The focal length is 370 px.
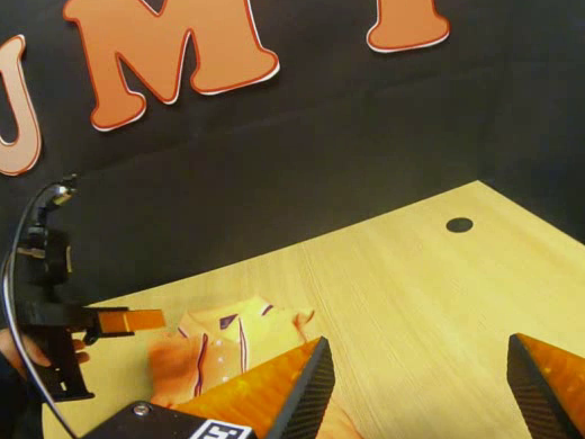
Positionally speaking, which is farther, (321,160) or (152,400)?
(321,160)

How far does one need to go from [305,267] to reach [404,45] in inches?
19.97

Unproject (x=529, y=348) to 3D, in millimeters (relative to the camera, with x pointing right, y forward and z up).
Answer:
(88, 113, -62)

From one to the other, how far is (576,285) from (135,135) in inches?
30.78

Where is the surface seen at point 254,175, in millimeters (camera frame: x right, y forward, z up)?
(-74, 682, 93)

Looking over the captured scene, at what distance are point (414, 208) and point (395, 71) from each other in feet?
1.139

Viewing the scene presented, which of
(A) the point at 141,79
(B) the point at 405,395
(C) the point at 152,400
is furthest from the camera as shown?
(A) the point at 141,79

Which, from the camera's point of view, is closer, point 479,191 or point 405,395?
point 405,395

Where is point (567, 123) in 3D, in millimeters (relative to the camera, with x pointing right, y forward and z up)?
(571, 577, 231)

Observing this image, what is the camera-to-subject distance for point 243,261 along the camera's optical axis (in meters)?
0.792

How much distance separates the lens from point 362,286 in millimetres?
596

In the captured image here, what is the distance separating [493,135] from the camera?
694mm

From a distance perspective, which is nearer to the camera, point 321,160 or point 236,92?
point 236,92

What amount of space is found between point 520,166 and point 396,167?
1.090 ft

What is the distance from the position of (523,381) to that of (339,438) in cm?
33.1

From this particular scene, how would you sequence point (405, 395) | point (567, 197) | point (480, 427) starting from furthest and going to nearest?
point (567, 197)
point (405, 395)
point (480, 427)

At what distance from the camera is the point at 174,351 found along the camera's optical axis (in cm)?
56.9

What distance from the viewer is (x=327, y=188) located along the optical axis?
72.0 centimetres

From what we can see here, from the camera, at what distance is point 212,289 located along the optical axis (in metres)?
0.730

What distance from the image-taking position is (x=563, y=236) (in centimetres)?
50.1

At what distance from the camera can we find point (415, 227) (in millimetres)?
701

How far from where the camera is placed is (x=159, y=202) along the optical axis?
690 mm

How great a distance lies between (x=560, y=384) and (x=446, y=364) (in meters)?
0.361
